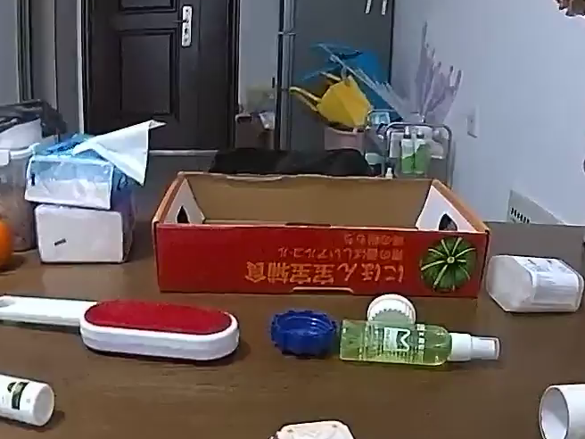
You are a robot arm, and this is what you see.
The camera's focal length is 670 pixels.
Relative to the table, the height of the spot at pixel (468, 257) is 42 millimetres.
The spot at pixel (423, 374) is 0 millimetres above the table.
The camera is 260 millimetres above the table.
